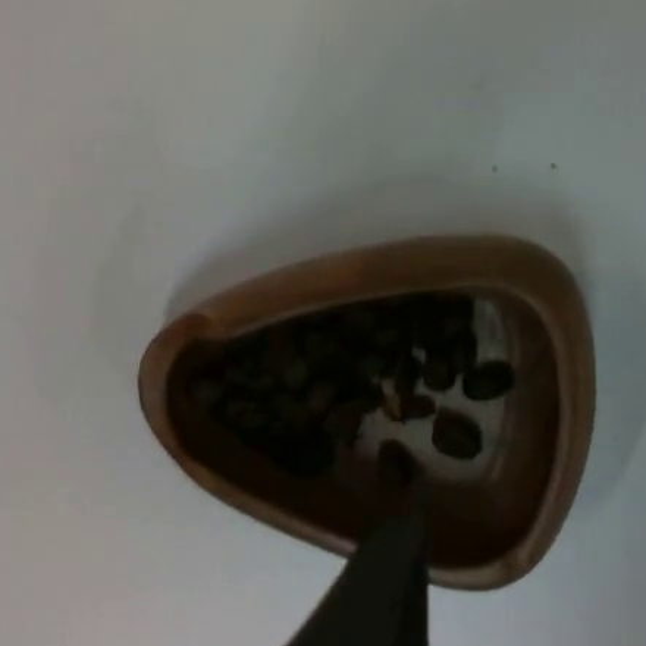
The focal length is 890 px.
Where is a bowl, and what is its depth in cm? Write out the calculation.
Location: (496, 505)
Edge pixels: (144, 413), (592, 413)
Apparent span = 592 - 144 = 448 px
Actual span: about 9.3 cm
Distance = focal length * actual span / apparent span = 890 * 9.3 / 448 = 18.5 cm
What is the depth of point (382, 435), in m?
0.206
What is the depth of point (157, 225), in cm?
19.8
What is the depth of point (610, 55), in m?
0.190
